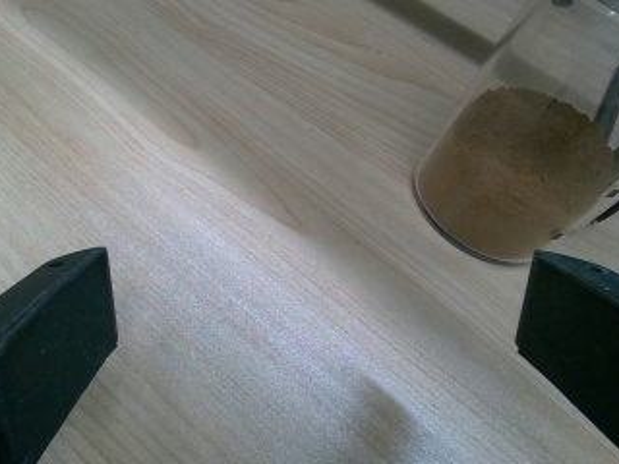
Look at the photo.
Query: How far does the surface at (x=242, y=441) lie from the point of view of this shot? Roughly is fine. Spell it out.
Result: Ten centimetres
Query: Which sits further from the lens, the surface at (x=99, y=331) or the surface at (x=302, y=35)?
Result: The surface at (x=302, y=35)
Query: Estimate how far from the lens the surface at (x=167, y=78) is. Roughly is fine. Spell it out.
Result: Seventeen centimetres
Query: Which one is deeper in the image, the surface at (x=109, y=298) or the surface at (x=579, y=120)?
Result: The surface at (x=579, y=120)
